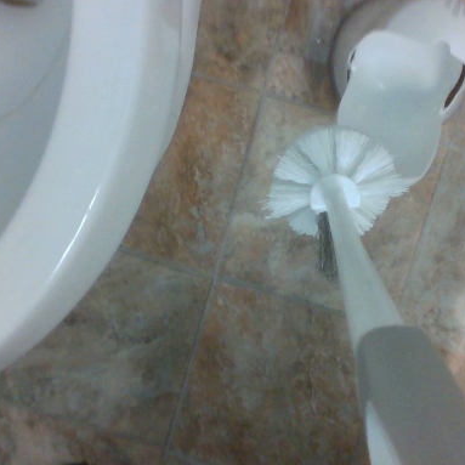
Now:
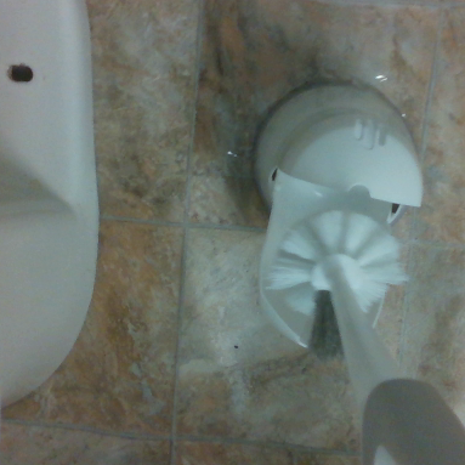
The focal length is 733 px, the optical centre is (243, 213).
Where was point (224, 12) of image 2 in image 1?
out of view
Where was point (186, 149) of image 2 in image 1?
[277, 28]
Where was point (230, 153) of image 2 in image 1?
[313, 38]
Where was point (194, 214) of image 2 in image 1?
[273, 85]
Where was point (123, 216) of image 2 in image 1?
[212, 76]
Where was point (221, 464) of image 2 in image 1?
[249, 310]
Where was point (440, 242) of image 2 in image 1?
out of view
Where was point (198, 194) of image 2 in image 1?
[279, 69]
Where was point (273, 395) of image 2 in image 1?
[306, 257]
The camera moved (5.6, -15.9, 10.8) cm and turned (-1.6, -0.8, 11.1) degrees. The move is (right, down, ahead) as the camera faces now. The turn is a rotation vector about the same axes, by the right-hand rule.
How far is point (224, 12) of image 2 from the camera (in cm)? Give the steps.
In image 1: out of view, so can't triangulate
Depth by eye ~ 61.3 cm
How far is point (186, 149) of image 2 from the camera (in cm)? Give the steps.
In image 1: (277, 28)
Lens distortion: small
Without the rotation = (277, 28) rotated by (1.6, 0.8, -11.1) degrees = (249, 2)
Parallax in y = 2 - 149 = -147 px
Pixels from centre = 2 - 213 = -211 px
Depth = (focal length * move down - pixels from centre * move ahead) / parallax = (733 * (-15.9) - (-211) * 10.8) / (-147) = (-11654.7 - (-2278.8)) / (-147) = -9375.9 / (-147) = 63.8 cm
